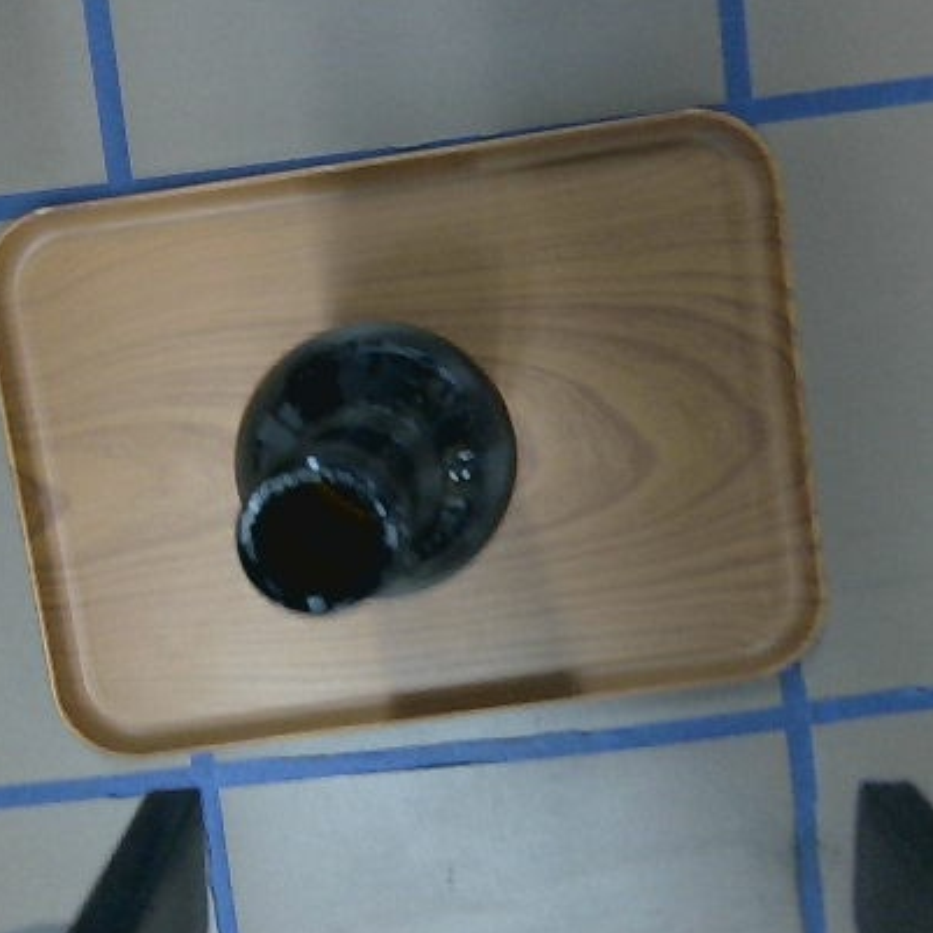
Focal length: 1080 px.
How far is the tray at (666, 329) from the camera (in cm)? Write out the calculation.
Actual size ≈ 31.6 cm
Opposite edges: (19, 490), (798, 385)
Apparent size = √((798 - 19)² + (490 - 385)²) = 786 px
Depth = focal length · actual size / apparent size = 1080 · 31.6 / 786 = 43.4 cm
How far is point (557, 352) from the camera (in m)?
0.427
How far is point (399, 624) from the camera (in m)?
0.439
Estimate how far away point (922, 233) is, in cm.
42.2
